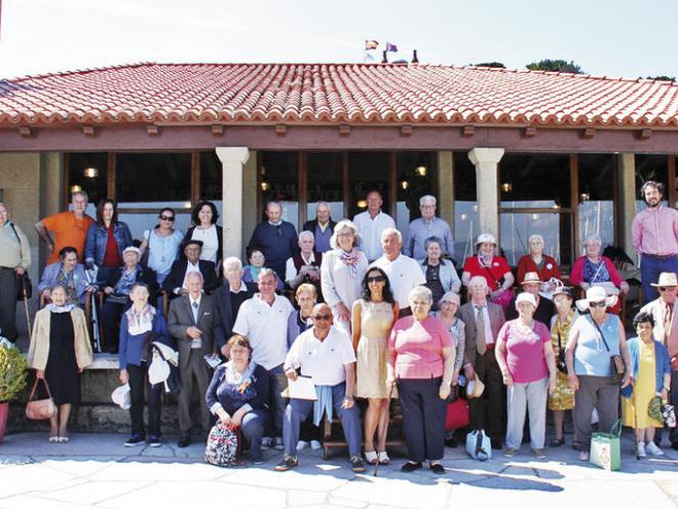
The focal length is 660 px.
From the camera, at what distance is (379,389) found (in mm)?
5451

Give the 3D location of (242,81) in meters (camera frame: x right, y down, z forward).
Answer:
(-1.55, -2.79, 10.87)

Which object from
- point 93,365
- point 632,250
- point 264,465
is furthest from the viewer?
point 632,250

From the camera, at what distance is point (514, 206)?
982cm

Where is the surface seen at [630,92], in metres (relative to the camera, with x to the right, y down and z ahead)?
(4.53, -2.53, 10.10)

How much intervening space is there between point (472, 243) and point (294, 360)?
16.2 ft

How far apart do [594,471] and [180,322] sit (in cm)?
390

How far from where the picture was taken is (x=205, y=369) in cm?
640

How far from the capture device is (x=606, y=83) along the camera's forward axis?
11031 mm

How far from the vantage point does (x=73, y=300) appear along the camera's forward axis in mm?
7172

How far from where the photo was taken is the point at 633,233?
721 centimetres

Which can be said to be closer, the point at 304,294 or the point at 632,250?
the point at 304,294

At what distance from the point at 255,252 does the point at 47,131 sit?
3.00 meters

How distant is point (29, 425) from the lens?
707 cm

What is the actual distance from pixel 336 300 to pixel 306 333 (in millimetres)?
427

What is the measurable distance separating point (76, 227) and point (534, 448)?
5.55 meters

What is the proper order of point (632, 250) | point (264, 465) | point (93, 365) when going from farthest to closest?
point (632, 250) → point (93, 365) → point (264, 465)

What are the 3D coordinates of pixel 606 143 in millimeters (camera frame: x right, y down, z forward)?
(3151, -1307, 7664)

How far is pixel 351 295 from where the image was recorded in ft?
19.5

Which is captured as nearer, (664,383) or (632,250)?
(664,383)

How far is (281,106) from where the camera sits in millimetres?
7923

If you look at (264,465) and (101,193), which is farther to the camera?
(101,193)

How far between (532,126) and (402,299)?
9.98 ft
